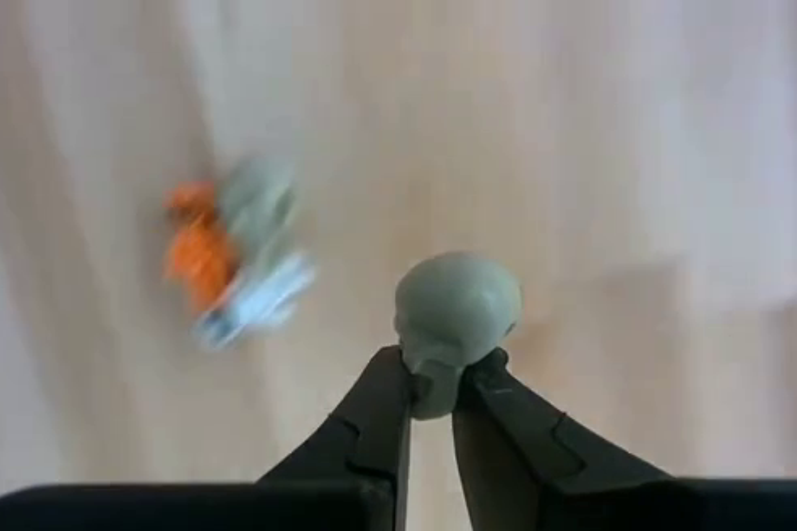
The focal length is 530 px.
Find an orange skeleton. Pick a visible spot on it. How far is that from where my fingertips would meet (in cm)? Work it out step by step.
Where the fingertips would meet: pixel (441, 378), depth: about 10.9 cm
Orange skeleton: pixel (203, 253), depth: about 14.5 cm
Forward = object depth - fingertip depth = 14.5 - 10.9 = 3.6 cm
Right of the fingertips: about -6.2 cm
Down from the fingertips: about -2.8 cm
Straight-line distance = sqrt(forward^2 + right^2 + down^2) = sqrt(3.6^2 + (-6.2)^2 + (-2.8)^2) = 7.7 cm
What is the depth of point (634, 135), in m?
0.159
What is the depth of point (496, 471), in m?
0.076
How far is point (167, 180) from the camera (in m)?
0.155
